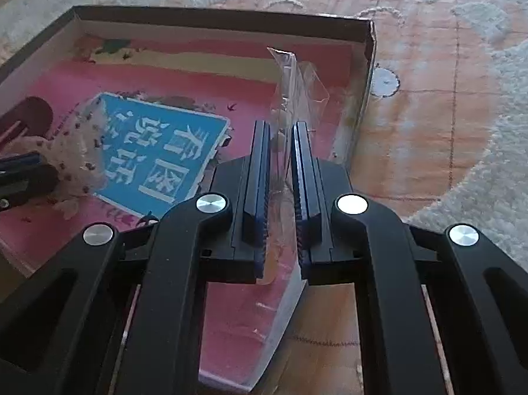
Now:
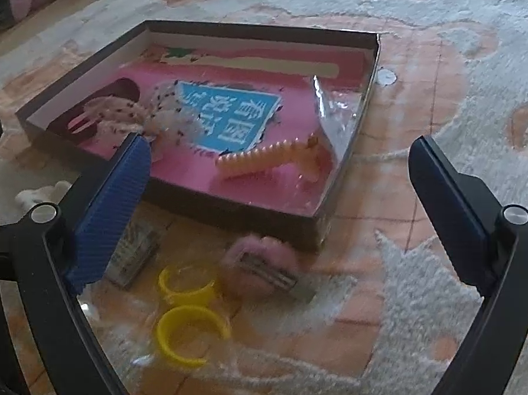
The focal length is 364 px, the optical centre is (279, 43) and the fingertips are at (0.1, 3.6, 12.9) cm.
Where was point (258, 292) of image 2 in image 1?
out of view
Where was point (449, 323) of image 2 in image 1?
out of view
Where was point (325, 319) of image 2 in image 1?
out of view
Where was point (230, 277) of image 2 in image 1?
out of view
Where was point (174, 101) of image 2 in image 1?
[90, 128]
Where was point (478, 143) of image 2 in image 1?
[517, 198]
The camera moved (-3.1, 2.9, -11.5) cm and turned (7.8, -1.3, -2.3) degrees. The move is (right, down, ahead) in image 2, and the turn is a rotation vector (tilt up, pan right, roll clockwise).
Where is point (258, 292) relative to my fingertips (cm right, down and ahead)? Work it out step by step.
Match in image 1: out of view, so can't triangulate
Depth ≈ 15.3 cm
Right of the camera ≈ -1.0 cm
Down from the camera ≈ 12.7 cm
From the fingertips = (right, down, depth) - fingertips = (-1.0, 12.7, 15.3) - (0.1, 3.6, 12.9) = (-1.1, 9.1, 2.4) cm
Between the fingers? no
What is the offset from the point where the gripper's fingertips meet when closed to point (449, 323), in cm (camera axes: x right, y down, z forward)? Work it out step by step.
Match in image 1: out of view, so can't triangulate
Depth ≈ 12.7 cm
Right of the camera ≈ 8.6 cm
Down from the camera ≈ 14.3 cm
From the fingertips = (right, down, depth) - fingertips = (8.6, 14.3, 12.7) - (0.1, 3.6, 12.9) = (8.5, 10.7, -0.2) cm
Between the fingers? no
